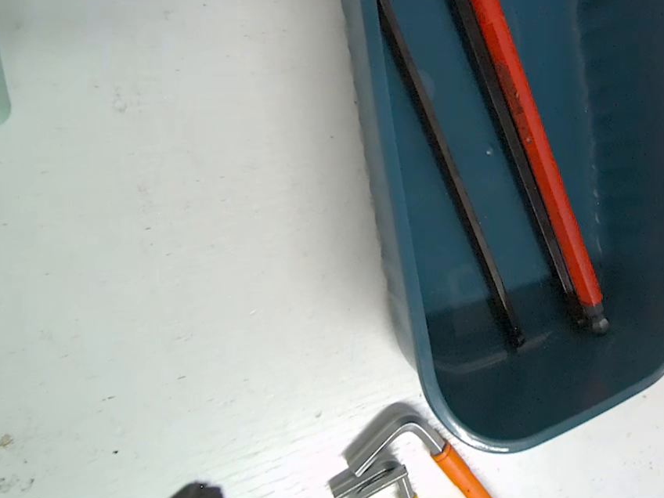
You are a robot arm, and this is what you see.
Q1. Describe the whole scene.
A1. A dark blue tray sits on a white, slightly marked surface, holding two dark hex keys and one with a red sleeve. Just outside the tray, at the bottom of the view, are some bent metal keys, one with an orange sleeve.

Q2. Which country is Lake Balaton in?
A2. Lake Balaton is in Hungary.

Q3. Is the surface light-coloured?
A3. Yes, it's white.

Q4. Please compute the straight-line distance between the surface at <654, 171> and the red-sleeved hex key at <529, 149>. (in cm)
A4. Approximately 7.3 centimetres.

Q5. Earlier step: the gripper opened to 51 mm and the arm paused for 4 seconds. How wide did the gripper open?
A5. The gripper opened to 51 mm.

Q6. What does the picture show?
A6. It shows hex keys in and beside a blue tray on a white surface.

